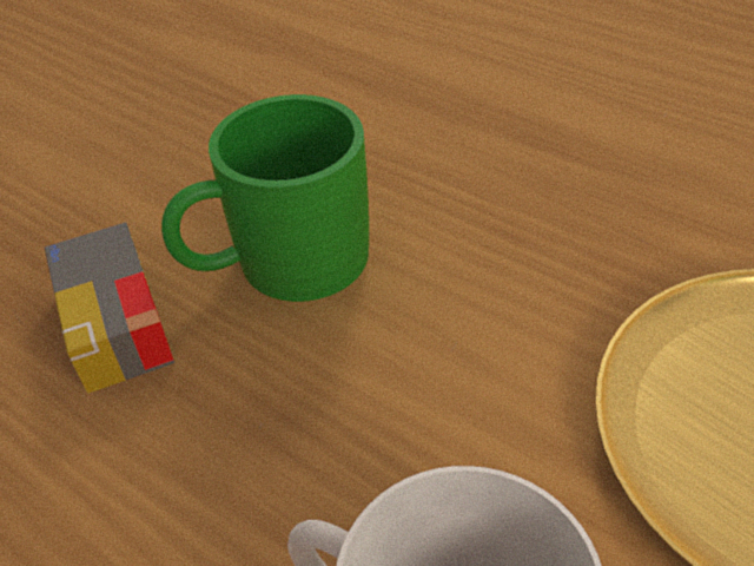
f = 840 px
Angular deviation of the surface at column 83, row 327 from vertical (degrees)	90
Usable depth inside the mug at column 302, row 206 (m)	0.081
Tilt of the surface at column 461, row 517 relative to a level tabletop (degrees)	86
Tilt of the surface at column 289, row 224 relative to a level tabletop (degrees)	89
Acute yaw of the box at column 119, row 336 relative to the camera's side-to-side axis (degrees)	67
